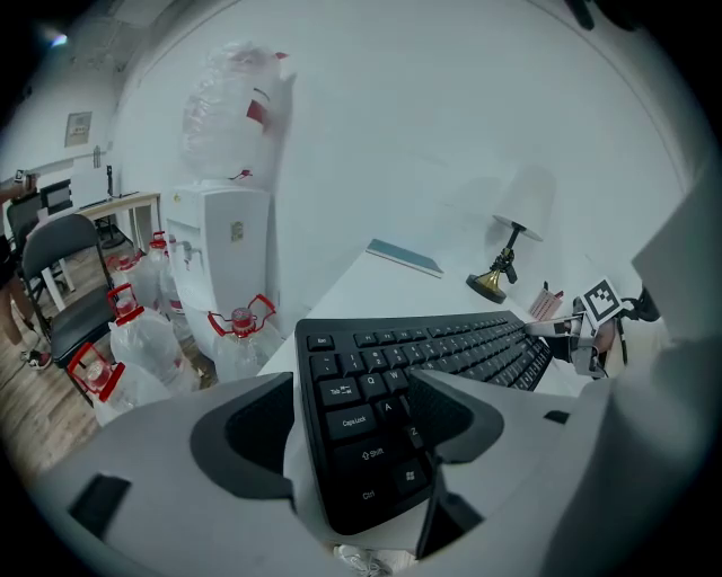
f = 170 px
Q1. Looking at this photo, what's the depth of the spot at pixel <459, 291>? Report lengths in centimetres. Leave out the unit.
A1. 38.8

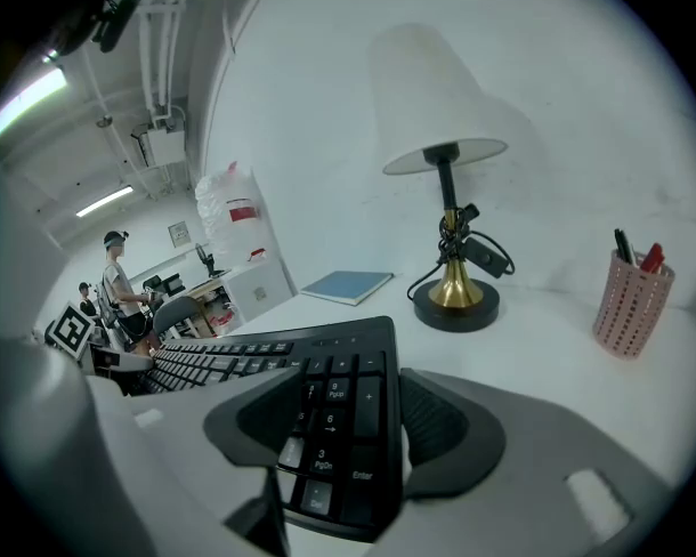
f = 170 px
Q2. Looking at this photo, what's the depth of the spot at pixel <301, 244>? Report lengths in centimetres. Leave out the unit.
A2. 66.8

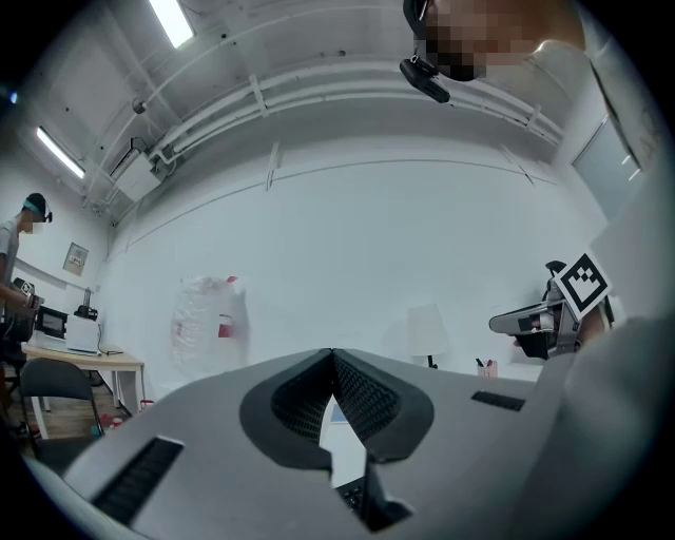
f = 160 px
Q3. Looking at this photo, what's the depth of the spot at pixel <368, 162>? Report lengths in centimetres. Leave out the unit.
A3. 103.3

